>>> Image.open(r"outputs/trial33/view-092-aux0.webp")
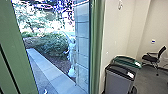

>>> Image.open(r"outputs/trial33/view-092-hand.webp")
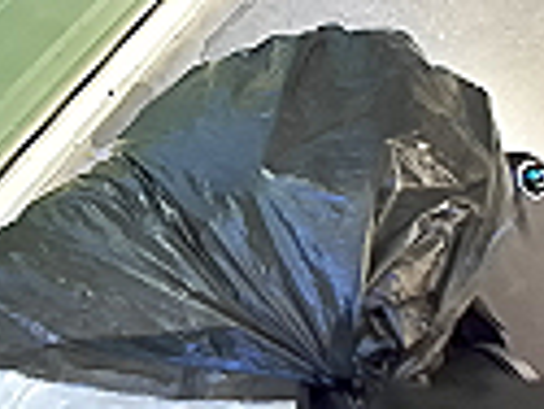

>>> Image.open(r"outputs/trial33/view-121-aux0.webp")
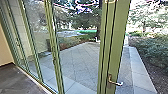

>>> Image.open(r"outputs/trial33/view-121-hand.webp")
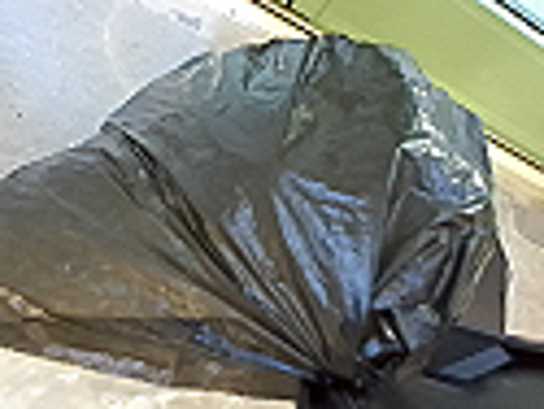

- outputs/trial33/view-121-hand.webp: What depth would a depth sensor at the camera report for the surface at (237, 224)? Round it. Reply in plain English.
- 13 cm from the camera.
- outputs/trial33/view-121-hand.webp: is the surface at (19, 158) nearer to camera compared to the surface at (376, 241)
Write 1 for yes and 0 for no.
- 0
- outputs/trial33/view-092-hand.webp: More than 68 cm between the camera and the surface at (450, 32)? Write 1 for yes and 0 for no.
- 1
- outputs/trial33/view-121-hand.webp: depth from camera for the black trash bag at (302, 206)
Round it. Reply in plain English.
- Looks like 13 cm.
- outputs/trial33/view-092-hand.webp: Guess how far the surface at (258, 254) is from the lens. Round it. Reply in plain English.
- Maybe 14 cm.
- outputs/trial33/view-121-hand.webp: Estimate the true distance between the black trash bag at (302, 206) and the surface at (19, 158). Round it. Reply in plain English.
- roughly 66 cm
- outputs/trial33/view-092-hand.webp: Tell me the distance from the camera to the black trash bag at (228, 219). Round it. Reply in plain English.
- Estimated at 14 cm.
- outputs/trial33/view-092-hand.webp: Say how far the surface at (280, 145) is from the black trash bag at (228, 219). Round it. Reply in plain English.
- Estimated: 4 cm.
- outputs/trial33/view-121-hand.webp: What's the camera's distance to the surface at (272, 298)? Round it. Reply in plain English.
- Roughly 12 cm from the viewpoint.
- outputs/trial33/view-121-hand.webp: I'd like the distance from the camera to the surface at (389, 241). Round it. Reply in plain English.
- Estimated at 14 cm.
